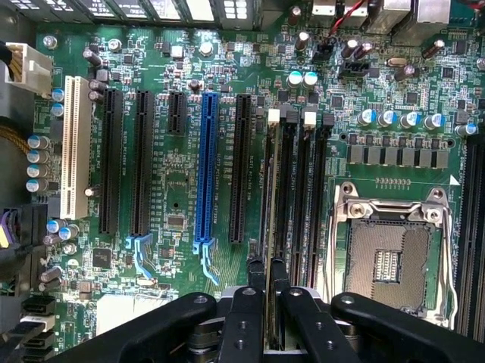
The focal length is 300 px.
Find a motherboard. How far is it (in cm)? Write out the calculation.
Location: (209, 150)
Edges: (28, 188), (464, 172)
Size in the image = sqrt((464 - 28)^2 + (188 - 172)^2) = 436 px
True size: about 27.0 cm
Depth = focal length * true size / size in the image = 300 * 27.0 / 436 = 18.6 cm
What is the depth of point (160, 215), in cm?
19.0
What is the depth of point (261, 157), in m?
0.186
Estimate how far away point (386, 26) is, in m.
0.171
